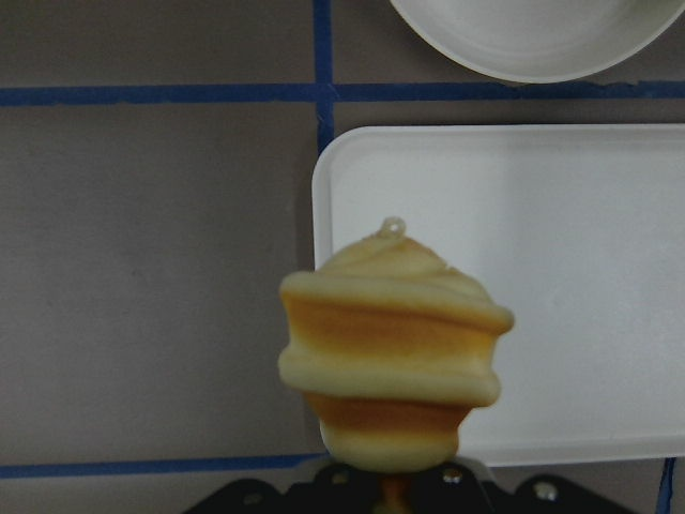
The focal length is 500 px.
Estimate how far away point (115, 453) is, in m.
0.332
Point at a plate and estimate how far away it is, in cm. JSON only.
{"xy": [562, 216], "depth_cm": 30.9}
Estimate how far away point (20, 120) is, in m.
0.285
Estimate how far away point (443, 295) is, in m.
0.116
